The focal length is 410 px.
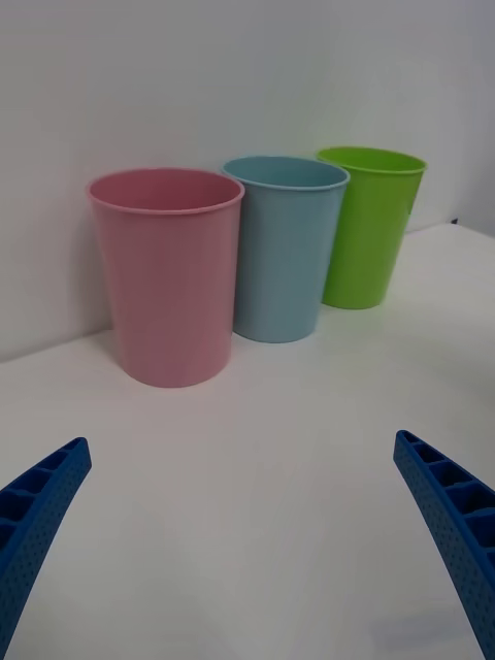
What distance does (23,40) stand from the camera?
0.38 meters

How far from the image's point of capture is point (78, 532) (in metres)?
0.35

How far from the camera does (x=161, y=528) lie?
0.36 m

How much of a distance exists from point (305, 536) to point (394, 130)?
27.70 inches

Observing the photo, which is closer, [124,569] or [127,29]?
[124,569]

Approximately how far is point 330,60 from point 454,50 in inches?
12.01

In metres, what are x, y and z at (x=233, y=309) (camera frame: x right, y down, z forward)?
(-0.016, -0.029, 0.525)

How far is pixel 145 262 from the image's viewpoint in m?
0.40

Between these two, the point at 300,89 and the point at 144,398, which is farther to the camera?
the point at 300,89

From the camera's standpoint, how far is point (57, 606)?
30.3 centimetres

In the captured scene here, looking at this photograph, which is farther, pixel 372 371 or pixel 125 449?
pixel 372 371

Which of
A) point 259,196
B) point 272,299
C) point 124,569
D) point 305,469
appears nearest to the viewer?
point 124,569

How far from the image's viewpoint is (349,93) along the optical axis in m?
0.63

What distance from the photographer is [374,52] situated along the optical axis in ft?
2.03

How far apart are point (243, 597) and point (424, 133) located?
84.1 centimetres

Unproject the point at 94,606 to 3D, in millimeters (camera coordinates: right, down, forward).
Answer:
(-114, 207, 303)

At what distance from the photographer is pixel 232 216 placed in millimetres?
416

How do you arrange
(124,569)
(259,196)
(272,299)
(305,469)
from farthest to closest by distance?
(272,299) > (259,196) > (305,469) > (124,569)

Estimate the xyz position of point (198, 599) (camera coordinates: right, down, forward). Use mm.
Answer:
(-36, 205, 307)

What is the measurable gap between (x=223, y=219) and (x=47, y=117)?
0.22m

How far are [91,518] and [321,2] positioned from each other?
2.198 feet

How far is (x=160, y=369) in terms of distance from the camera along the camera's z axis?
1.602 feet

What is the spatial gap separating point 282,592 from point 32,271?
439 mm
